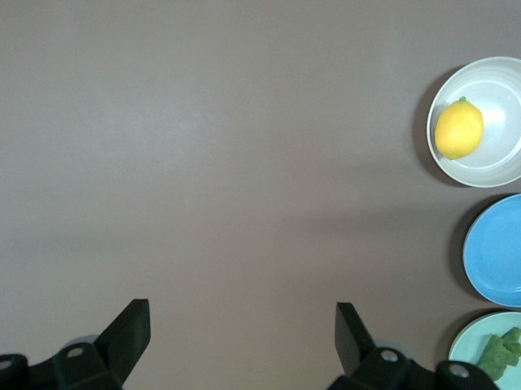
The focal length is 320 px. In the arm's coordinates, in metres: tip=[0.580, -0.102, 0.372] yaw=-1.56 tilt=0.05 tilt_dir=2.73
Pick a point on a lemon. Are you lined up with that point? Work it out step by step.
Lemon: pixel (458, 133)
Where the gripper would land: (261, 205)
Error right in the picture ≈ 0.290 m
Error up in the picture ≈ 0.110 m
Picture right, in the arm's axes = (cos(yaw), sin(yaw)) = (cos(-1.56), sin(-1.56)) = (0.011, -1.000)
Picture up, in the arm's axes = (-sin(yaw), cos(yaw)) = (1.000, 0.011)
Move = error right · picture right + error up · picture up = 0.290 · (0.011, -1.000) + 0.110 · (1.000, 0.011) = (0.113, -0.289) m
New position = tip + move = (0.580, -0.102) + (0.113, -0.289) = (0.693, -0.391) m
Length of the move = √(0.113² + (-0.289)²) = 0.310 m
Lined up (within 0.02 m)? 0.310 ≥ 0.02, so no
